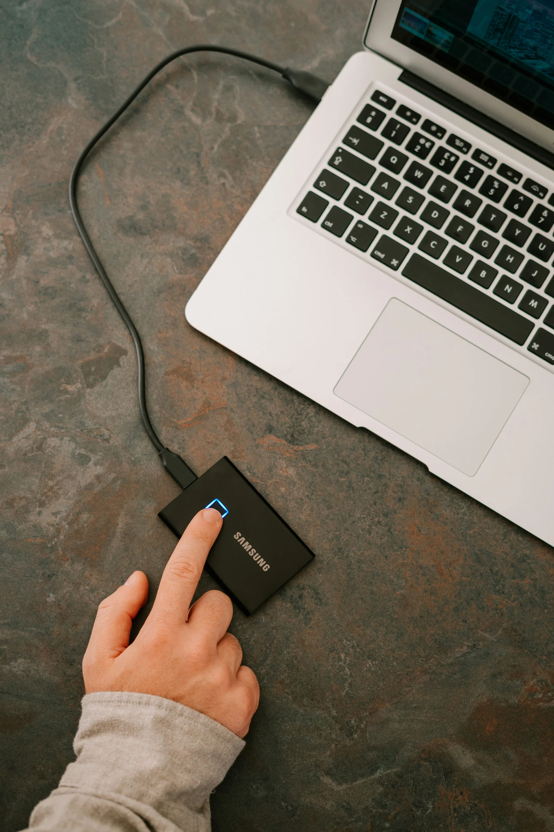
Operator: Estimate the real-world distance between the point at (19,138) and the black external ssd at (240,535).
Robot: Roughly 0.307 m.
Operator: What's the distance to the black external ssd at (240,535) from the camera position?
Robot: It's 0.400 m away.
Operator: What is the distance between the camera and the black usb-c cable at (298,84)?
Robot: Close to 0.446 m.
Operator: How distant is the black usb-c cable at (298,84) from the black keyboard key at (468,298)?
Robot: Looks like 0.188 m.
